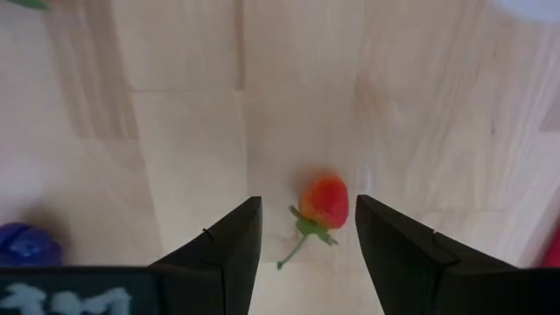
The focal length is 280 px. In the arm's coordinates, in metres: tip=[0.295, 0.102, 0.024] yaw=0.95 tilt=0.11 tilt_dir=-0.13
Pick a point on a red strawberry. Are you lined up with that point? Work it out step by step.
Red strawberry: at (321, 215)
Spot straight below the gripper: (299, 168)
Gap right in the picture ~ 0.008 m
Gap up in the picture ~ -0.014 m
Picture right, in the arm's axes = (cos(yaw), sin(yaw)) = (cos(0.95), sin(0.95)) = (0.582, 0.813)
Picture up, in the arm's axes = (-sin(yaw), cos(yaw)) = (-0.813, 0.582)
Move = gap right * picture right + gap up * picture up = 0.008 * (0.582, 0.813) + (-0.014) * (-0.813, 0.582) = (0.016, -0.002) m
Target = tip + move = (0.295, 0.102) + (0.016, -0.002) = (0.311, 0.100) m
Distance to move = sqrt(0.016**2 + (-0.002)**2) = 0.016 m
Lined up (within 0.02 m)? 0.016 < 0.02, so yes
